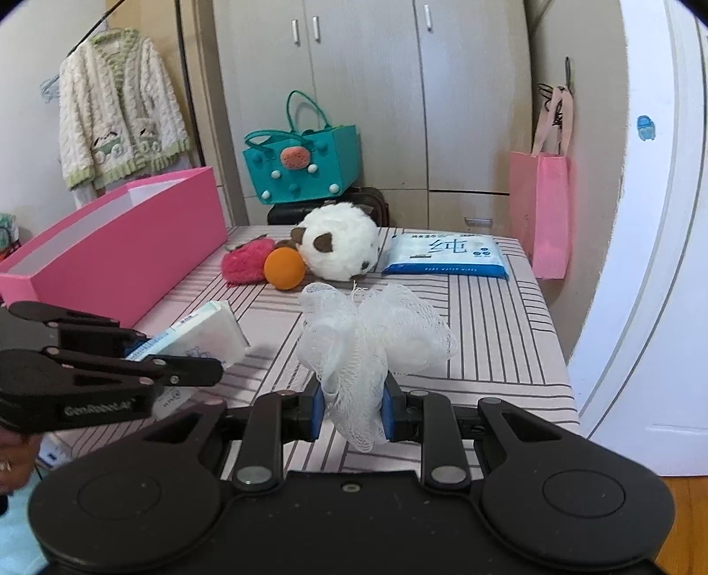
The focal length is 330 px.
[request] Which of the surface at (137, 377) and the surface at (131, 164) is at the greater distance from the camera?
[reply] the surface at (131, 164)
[request] How much greater is the camera distance to the surface at (430, 148) than to the surface at (444, 458) in cm?
[reply] 90.2 centimetres
[request] Is distance camera to the surface at (374, 367) smaller than 30 centimetres? (Y/N)
[reply] Y
[request] Guess how far the surface at (536, 356) is from the lens. (in cm)
[reply] 22.0 centimetres
[request] Tell me the distance from the camera to the surface at (447, 437). (in cm)
[reply] 7.2 centimetres
